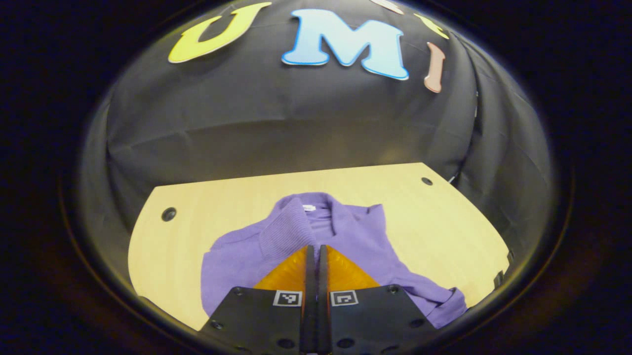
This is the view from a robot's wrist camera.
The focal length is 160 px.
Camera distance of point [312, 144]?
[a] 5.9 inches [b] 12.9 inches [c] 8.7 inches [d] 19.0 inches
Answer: d
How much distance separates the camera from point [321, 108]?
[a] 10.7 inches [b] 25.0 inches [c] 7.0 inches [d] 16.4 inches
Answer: d
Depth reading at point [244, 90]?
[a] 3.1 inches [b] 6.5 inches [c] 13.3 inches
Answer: c
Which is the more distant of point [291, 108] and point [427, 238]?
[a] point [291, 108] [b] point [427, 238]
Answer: a
